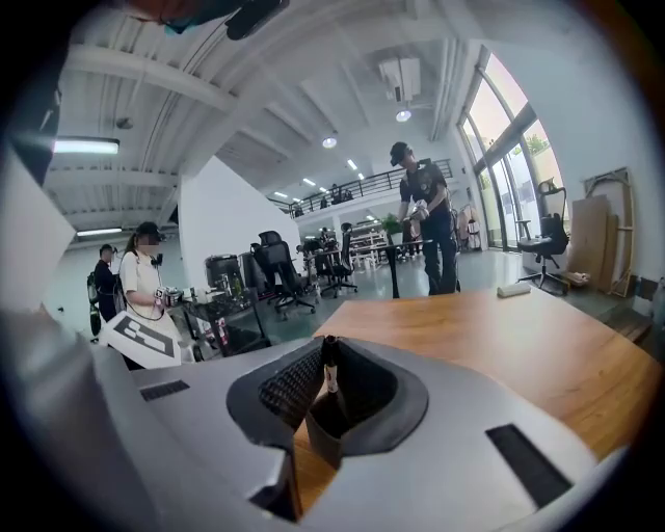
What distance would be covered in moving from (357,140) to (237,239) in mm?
6098

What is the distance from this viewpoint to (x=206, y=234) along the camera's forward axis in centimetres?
237.2

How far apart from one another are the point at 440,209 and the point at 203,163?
10.046 feet

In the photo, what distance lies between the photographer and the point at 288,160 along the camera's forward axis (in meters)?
6.48

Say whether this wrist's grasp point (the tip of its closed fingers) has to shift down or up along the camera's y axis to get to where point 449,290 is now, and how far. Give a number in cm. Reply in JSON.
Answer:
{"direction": "down", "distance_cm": 23.1}

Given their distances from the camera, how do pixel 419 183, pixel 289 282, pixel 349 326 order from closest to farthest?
pixel 349 326, pixel 419 183, pixel 289 282

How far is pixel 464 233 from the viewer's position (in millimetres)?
3940

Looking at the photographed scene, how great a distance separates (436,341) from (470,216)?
5329 mm

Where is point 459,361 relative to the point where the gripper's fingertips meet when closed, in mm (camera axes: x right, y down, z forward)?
(313, 186, 177)

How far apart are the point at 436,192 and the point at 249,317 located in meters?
2.91

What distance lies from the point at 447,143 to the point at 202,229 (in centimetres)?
772.3

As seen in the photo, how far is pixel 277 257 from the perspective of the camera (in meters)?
1.80

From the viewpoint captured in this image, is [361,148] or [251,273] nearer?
[251,273]

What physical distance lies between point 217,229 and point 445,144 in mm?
7651

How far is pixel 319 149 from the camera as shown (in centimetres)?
593.2

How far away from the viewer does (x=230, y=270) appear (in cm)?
255.7

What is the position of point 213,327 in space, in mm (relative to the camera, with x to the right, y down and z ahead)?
(-941, 510, 1000)

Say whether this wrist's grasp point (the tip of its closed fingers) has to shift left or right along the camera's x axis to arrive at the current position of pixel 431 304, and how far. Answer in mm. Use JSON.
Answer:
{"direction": "right", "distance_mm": 440}

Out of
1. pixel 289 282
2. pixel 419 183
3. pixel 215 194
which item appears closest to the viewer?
pixel 419 183

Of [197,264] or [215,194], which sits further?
[215,194]

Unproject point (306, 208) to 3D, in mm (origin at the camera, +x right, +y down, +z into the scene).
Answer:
(-1285, -2517, 6964)

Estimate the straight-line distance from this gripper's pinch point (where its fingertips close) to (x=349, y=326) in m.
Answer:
0.53

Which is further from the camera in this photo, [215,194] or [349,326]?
[215,194]

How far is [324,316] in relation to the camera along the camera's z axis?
181.6 cm

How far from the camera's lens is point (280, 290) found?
1.89 metres

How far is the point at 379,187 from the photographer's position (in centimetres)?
596.9

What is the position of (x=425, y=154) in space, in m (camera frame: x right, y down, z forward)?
(3.508, -4.160, 4.801)
